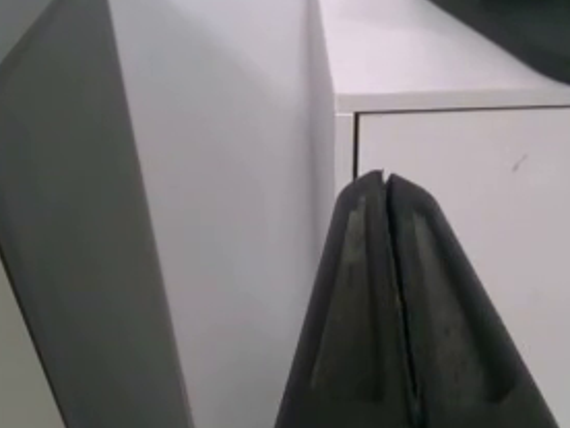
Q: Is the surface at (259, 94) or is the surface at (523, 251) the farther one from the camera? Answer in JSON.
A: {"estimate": "surface at (259, 94)"}
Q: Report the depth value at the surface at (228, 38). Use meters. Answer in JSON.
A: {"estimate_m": 0.561}
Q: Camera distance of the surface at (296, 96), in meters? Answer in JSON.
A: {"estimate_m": 0.588}
